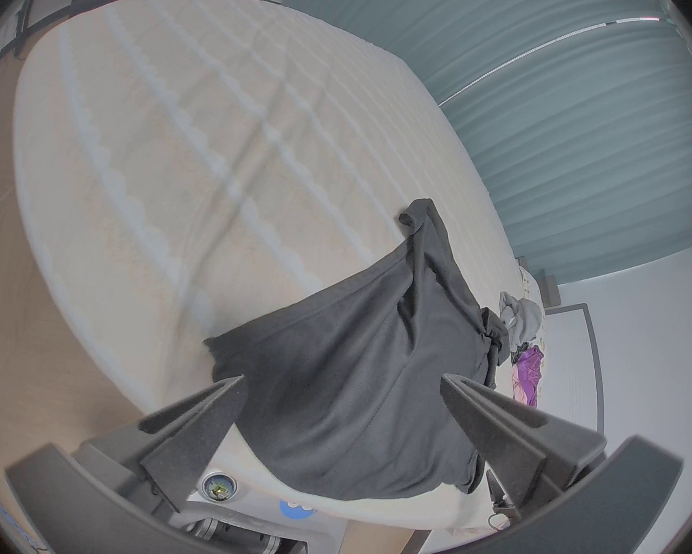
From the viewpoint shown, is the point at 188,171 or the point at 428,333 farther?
the point at 428,333

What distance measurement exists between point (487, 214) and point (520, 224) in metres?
0.861

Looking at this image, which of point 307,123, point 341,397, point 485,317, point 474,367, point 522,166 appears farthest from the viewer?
point 522,166

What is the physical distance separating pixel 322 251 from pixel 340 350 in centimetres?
9.0

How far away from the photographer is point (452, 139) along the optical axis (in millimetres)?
770

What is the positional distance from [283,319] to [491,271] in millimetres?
683

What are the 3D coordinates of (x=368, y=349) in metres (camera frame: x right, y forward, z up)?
(0.021, 0.191, -0.068)

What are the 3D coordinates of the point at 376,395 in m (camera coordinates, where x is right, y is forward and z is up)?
(0.030, 0.188, -0.116)

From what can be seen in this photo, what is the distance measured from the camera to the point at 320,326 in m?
0.167

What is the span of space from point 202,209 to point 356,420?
0.216 metres

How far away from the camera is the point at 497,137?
1022 millimetres

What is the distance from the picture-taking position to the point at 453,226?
0.430 meters

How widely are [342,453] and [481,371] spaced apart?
36.6cm

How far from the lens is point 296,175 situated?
19.1 cm

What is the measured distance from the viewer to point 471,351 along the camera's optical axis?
14.11 inches

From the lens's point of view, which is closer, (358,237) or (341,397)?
(341,397)

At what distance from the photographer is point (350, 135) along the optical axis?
0.265 metres

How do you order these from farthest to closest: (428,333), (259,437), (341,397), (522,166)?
(522,166) → (428,333) → (341,397) → (259,437)

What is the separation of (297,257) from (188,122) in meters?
0.157

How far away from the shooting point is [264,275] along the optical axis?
0.506 feet

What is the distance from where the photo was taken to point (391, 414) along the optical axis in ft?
0.649

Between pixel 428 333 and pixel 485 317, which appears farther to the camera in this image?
pixel 485 317

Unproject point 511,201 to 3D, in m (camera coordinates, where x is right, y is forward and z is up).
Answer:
(1.179, 1.218, 0.540)
